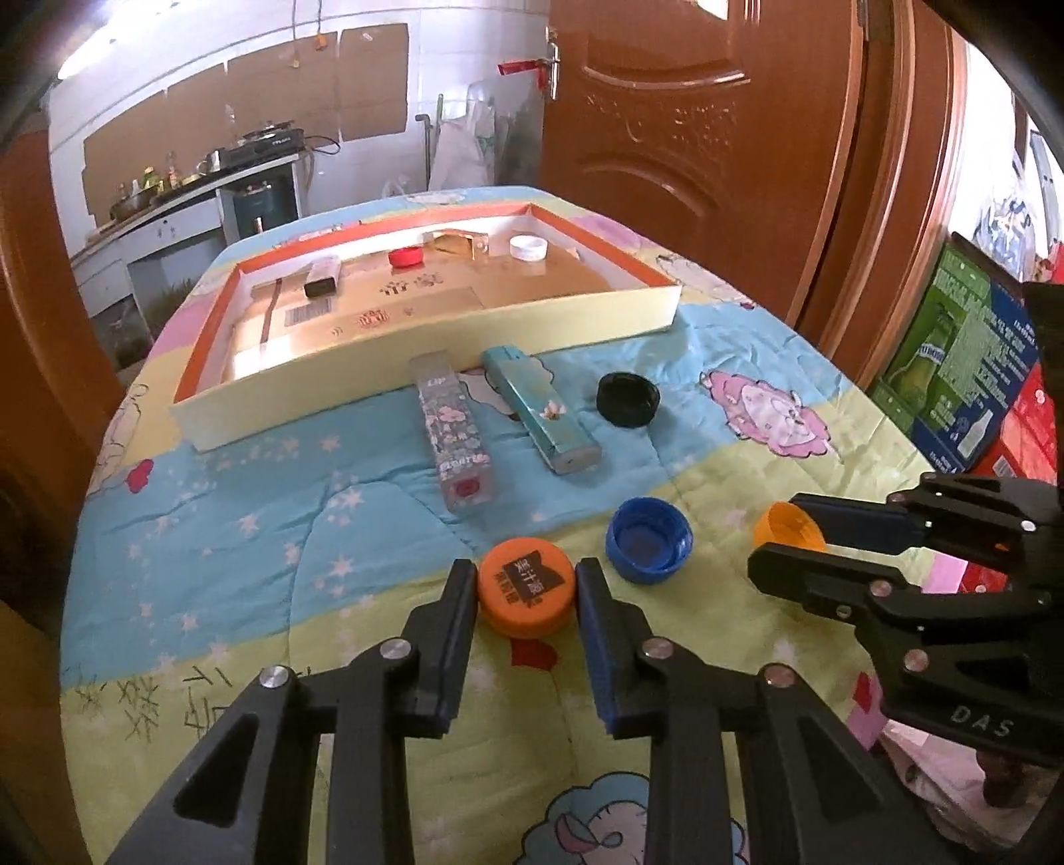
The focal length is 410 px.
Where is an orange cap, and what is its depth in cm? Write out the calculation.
Pixel: (526, 581)
Edge pixels: (526, 537), (526, 638)
Apparent span = 638 - 537 = 101 px
Real span ≈ 3.1 cm
Distance = focal length * real span / apparent span = 410 * 3.1 / 101 = 12.6 cm
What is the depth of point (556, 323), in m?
0.213
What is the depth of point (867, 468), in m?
0.181
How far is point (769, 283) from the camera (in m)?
0.519
